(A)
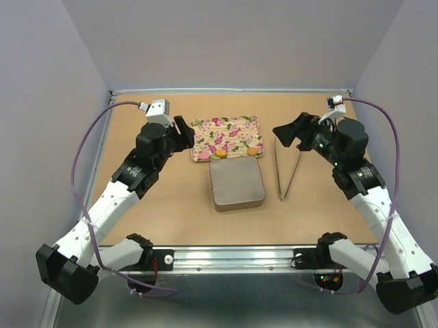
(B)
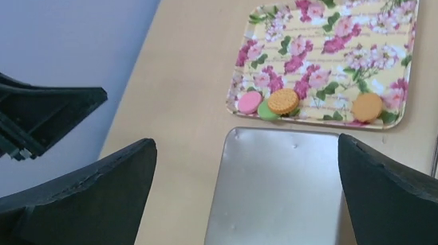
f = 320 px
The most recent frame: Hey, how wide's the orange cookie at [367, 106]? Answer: Something like 1.5 inches.
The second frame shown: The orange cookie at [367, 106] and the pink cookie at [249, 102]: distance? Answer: Just about 7.7 inches.
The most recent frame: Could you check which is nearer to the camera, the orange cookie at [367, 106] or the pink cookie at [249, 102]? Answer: I'd say the orange cookie.
